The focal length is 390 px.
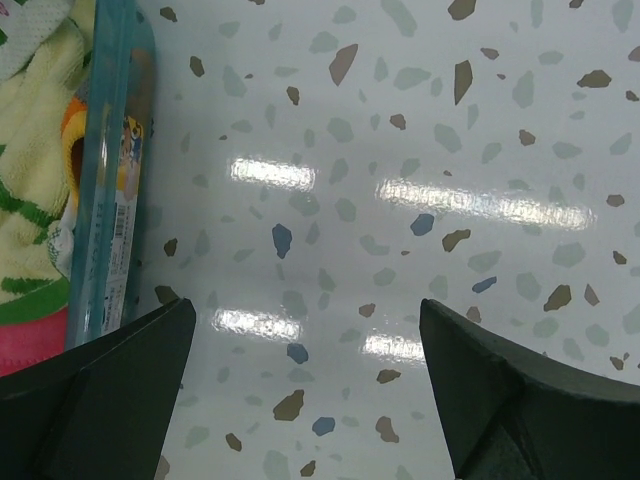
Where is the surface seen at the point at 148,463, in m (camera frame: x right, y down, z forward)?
(-0.051, 0.063, 0.110)

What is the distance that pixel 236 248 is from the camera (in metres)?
0.25

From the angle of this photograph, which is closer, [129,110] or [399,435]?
[129,110]

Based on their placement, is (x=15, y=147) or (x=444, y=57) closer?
(x=15, y=147)

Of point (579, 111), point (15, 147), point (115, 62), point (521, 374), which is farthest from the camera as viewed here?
point (579, 111)

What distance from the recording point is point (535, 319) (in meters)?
0.24

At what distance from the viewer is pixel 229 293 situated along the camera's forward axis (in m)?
0.25

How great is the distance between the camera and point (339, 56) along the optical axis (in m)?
0.24

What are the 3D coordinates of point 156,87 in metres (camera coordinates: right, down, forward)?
(-0.110, -0.101, 0.250)

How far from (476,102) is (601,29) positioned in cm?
8.4

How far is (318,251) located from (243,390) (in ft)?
0.34

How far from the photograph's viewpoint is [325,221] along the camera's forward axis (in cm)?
24.7

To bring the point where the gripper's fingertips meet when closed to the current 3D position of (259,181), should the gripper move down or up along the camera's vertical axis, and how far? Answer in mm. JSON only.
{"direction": "up", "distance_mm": 64}

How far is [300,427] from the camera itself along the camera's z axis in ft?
0.83

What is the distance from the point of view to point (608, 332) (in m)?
0.24

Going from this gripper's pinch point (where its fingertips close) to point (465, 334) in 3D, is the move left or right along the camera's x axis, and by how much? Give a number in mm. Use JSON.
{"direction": "right", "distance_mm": 46}

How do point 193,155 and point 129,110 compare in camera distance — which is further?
point 193,155

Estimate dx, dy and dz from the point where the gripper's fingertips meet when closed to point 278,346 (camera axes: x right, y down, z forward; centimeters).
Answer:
(-2.3, 4.2, 10.4)

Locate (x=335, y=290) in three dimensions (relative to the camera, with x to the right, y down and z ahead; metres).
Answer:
(0.006, 0.030, 0.248)

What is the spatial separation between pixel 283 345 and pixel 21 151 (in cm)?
17.8

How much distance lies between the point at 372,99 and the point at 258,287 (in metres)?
0.14

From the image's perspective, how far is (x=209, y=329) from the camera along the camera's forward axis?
10.04 inches

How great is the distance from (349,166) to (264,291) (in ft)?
0.32

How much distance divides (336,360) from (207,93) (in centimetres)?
19.0

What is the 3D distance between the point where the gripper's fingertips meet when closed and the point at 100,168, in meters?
0.11

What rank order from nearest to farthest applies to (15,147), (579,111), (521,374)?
(521,374) → (15,147) → (579,111)

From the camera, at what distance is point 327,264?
24.8cm
